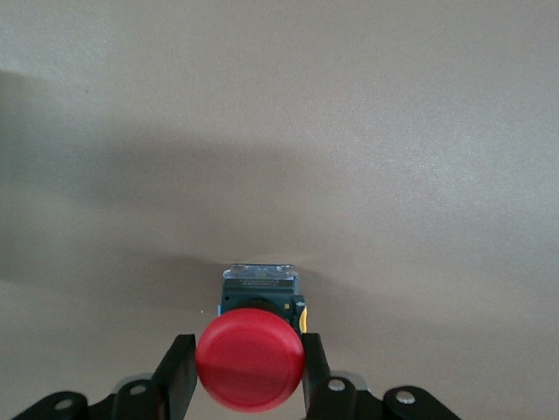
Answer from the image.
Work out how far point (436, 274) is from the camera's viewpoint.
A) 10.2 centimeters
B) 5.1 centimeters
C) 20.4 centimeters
C)
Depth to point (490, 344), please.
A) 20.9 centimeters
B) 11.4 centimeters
A)
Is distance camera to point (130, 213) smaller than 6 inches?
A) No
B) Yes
A)
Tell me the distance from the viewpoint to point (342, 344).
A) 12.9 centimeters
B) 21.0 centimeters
B)
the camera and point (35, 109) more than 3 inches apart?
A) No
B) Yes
B)
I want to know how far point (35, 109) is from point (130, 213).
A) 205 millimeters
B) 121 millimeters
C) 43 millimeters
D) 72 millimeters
D)
